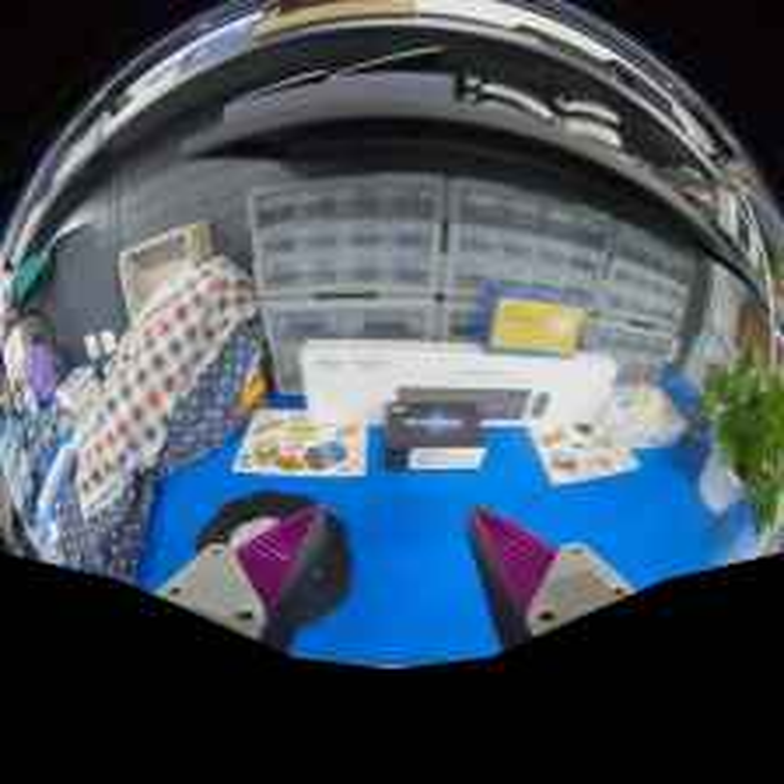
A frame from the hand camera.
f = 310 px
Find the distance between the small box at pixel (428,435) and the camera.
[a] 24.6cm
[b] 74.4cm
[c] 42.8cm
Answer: [c] 42.8cm
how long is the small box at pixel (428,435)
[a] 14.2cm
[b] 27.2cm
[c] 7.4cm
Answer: [a] 14.2cm
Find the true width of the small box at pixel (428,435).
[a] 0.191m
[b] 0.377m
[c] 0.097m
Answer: [c] 0.097m
